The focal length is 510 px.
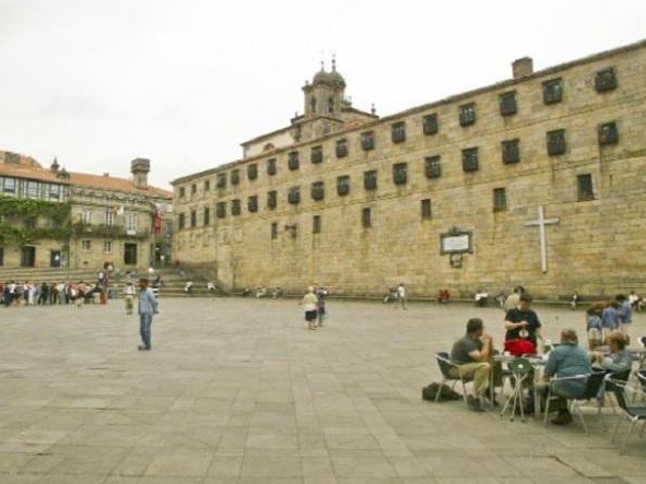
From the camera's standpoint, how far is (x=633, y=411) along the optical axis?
538cm

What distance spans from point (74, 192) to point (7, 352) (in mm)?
43227

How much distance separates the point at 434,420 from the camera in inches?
252

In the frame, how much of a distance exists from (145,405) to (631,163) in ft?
82.5

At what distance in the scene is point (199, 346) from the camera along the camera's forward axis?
1250 cm

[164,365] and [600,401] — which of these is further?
[164,365]

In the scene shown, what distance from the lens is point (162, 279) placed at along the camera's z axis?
4410 centimetres

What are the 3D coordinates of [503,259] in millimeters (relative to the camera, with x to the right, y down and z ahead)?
(9663, 938, 28458)

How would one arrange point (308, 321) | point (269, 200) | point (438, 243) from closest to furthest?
point (308, 321) < point (438, 243) < point (269, 200)

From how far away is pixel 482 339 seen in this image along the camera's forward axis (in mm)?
7682

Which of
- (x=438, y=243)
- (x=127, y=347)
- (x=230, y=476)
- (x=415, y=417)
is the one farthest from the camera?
(x=438, y=243)

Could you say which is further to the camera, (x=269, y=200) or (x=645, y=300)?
(x=269, y=200)

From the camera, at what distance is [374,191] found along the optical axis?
3468cm

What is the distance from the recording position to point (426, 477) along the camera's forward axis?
443cm

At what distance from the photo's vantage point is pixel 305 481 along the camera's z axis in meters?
4.28

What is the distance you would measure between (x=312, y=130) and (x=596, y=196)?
28719 millimetres

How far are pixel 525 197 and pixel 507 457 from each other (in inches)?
981

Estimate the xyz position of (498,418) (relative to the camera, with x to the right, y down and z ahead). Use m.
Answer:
(2.20, 2.22, 6.63)

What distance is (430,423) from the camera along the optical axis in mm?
6255

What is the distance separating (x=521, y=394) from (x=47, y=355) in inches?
367

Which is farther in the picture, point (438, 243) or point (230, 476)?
point (438, 243)

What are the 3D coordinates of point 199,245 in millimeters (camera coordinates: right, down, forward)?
(-11798, 303, 48275)

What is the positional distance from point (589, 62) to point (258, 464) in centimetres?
2772
